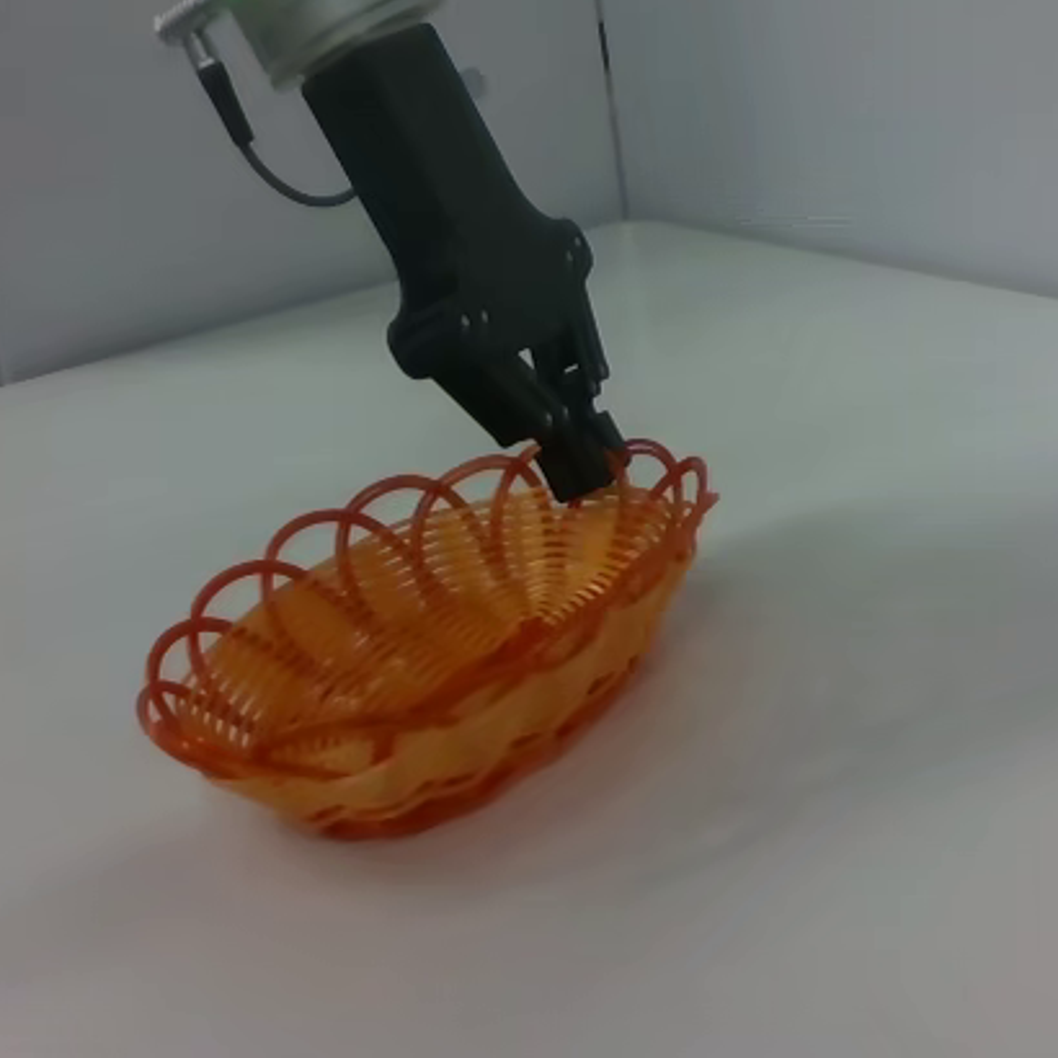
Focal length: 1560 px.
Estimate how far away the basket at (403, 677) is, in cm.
41.1
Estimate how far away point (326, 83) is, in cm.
39.9
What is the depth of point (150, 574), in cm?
55.6
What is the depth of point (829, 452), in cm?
56.7
